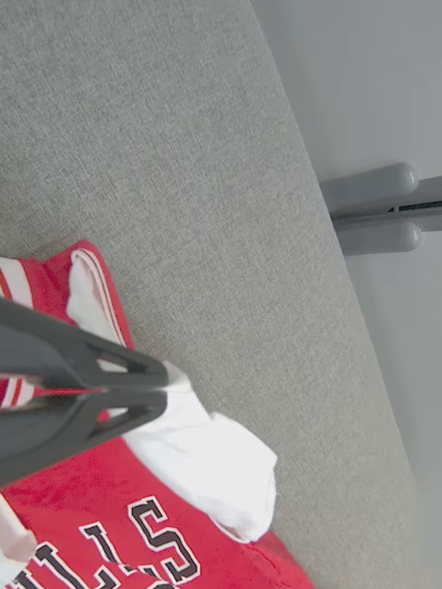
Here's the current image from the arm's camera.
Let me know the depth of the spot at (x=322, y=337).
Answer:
0.337 m
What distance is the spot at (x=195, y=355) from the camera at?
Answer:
0.283 m
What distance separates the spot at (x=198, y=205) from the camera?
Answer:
0.284 m
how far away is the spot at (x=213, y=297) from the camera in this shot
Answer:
0.291 m
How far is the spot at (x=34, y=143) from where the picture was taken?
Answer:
0.225 m
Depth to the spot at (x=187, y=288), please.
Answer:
0.279 m
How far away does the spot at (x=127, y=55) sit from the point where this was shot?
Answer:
0.256 m
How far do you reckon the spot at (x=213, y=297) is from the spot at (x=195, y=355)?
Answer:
0.040 m
